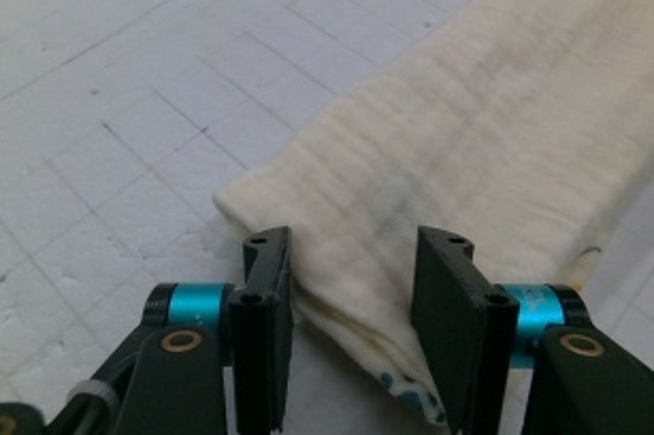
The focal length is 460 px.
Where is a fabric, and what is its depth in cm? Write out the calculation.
Position in the image: (495, 141)
Edge pixels: (422, 42), (606, 229)
Size in pixels = √((606 - 422)² + (229 - 42)²) = 262 px
Actual size ≈ 7.8 cm
Distance from the camera = focal length × actual size / size in pixels = 460 × 7.8 / 262 = 13.7 cm
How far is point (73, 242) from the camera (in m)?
0.121
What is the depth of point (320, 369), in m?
0.104
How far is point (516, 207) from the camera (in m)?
0.115
